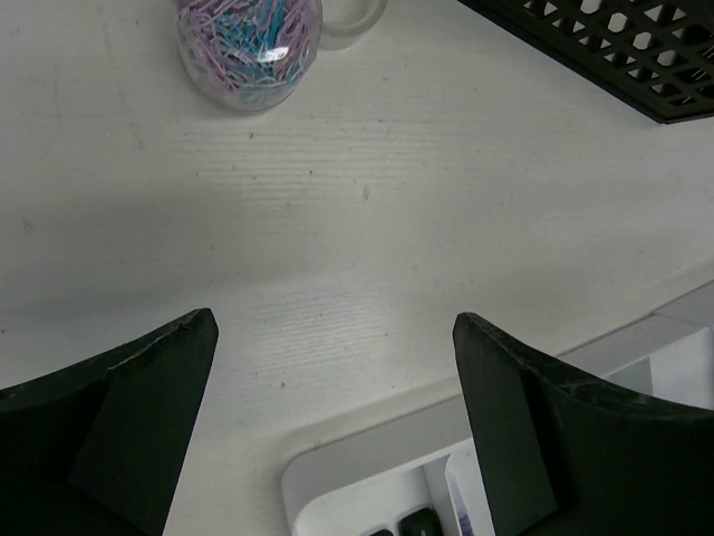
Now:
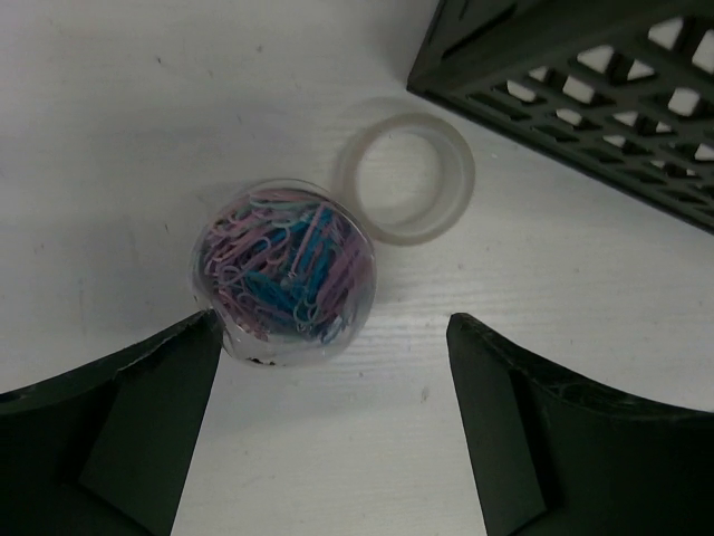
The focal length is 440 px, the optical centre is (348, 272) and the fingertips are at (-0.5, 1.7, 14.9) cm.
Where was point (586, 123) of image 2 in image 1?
out of view
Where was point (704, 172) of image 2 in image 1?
out of view
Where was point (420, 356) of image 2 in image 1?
[359, 158]
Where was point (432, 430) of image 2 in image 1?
[374, 228]
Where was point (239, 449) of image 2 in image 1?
[206, 245]
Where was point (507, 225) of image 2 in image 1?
[417, 44]
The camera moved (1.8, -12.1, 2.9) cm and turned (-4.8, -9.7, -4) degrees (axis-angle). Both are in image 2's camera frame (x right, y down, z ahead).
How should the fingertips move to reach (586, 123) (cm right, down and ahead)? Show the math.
In image 1: out of view, so can't triangulate
Estimated depth: about 14.8 cm
Right of the camera = (x - centre x) * depth / focal length = (586 - 348) * 14.8 / 440 = 8.0 cm
Down from the camera = (y - centre y) * depth / focal length = (123 - 272) * 14.8 / 440 = -5.0 cm
From the fingertips = (right, down, depth) - fingertips = (8.0, -5.0, 14.8) - (-0.5, 1.7, 14.9) = (8.5, -6.7, -0.1) cm
Is that point where the fingertips would close? no
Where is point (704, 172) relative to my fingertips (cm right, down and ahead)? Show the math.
In image 1: out of view, so can't triangulate
Estimated depth: about 14.7 cm
Right of the camera: about 12.1 cm
Down from the camera: about -3.4 cm
From the fingertips = (right, down, depth) - fingertips = (12.1, -3.4, 14.7) - (-0.5, 1.7, 14.9) = (12.6, -5.1, -0.2) cm
Is that point where the fingertips would close? no
